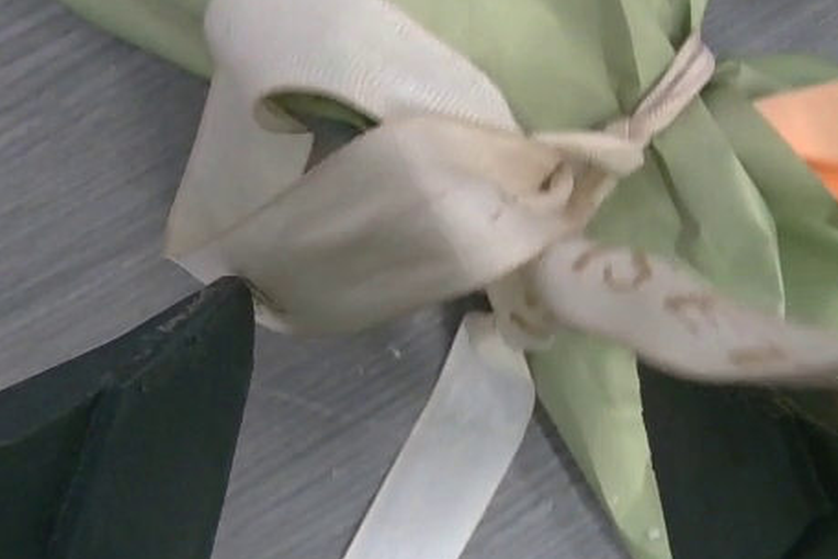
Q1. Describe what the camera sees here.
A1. A cream ribbon is tied in a bow around gathered light green wrapping material, resting on a grey streaked surface. Two dark gripper fingers reach in from the lower left and lower right. A bit of orange shows at the right edge.

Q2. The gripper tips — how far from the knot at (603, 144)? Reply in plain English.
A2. 4.2 cm.

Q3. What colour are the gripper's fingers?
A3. Very dark grey or black

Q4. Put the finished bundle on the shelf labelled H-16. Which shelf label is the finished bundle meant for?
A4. It is meant for the shelf labelled H-16.

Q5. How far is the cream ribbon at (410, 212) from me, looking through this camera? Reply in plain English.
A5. 12.5 cm from the camera.

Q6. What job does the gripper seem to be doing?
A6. Tying or untying a ribbon bow

